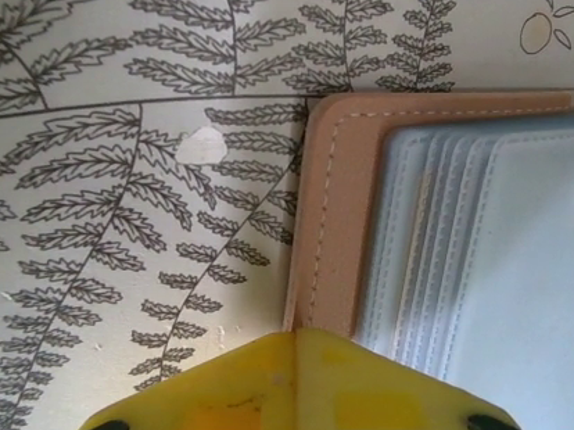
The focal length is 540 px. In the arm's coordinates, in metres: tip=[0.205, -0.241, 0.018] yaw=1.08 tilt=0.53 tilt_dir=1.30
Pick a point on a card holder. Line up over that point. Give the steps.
Card holder: pixel (327, 215)
Spot straight below the gripper: (284, 343)
Error right in the image ≈ 0.005 m
Error up in the image ≈ 0.027 m
Image right, in the arm's axes = (cos(yaw), sin(yaw)) = (cos(1.08), sin(1.08)) = (0.471, 0.882)
Image up, in the arm's axes = (-sin(yaw), cos(yaw)) = (-0.882, 0.471)
Move = error right × image right + error up × image up = 0.005 × (0.471, 0.882) + 0.027 × (-0.882, 0.471) = (-0.021, 0.017) m
New position = tip + move = (0.205, -0.241) + (-0.021, 0.017) = (0.184, -0.224) m
Length of the move = √((-0.021)² + 0.017²) = 0.027 m
Lined up before moving (within 0.02 m)? 0.027 ≥ 0.02, so no
